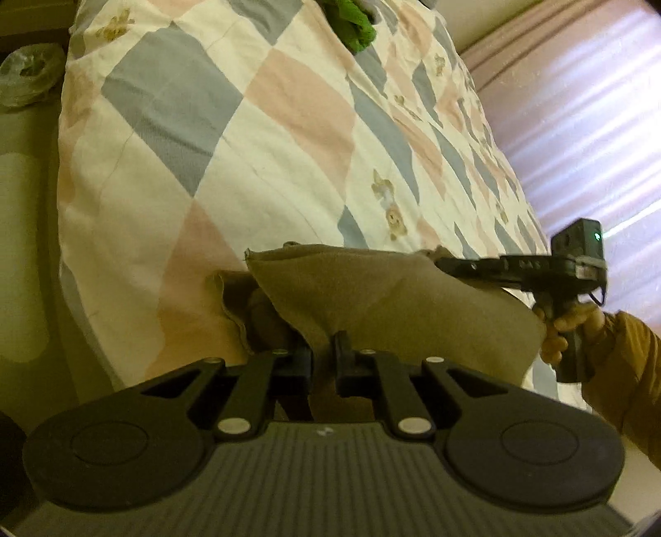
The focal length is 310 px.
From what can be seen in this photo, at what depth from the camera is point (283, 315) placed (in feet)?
0.46

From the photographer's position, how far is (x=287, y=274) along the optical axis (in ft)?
0.49

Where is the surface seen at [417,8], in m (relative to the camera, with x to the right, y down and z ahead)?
(0.276, -0.783, 0.661)

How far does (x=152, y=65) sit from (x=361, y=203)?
22.9 cm

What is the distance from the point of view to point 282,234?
0.21m

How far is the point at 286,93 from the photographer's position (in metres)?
0.27

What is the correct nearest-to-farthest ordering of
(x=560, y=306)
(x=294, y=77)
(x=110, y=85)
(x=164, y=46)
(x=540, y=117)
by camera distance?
(x=110, y=85)
(x=164, y=46)
(x=560, y=306)
(x=294, y=77)
(x=540, y=117)

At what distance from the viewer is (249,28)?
288 mm

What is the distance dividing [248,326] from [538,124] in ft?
6.60

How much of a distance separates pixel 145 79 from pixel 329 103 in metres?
0.20

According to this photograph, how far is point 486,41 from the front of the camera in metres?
1.42

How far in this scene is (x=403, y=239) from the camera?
0.31m

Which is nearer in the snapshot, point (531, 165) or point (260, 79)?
point (260, 79)

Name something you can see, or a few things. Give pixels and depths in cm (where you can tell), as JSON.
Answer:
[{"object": "green cloth", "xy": [351, 24], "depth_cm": 40.6}, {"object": "mustard sleeve", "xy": [620, 372]}, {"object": "olive garment", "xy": [393, 297]}, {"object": "quilt", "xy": [255, 136], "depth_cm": 22.6}]

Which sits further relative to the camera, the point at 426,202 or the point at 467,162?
the point at 467,162

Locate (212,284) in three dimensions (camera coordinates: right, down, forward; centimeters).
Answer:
(-6.4, 1.1, 16.4)

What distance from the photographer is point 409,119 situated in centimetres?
50.6

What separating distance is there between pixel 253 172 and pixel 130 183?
0.09 meters
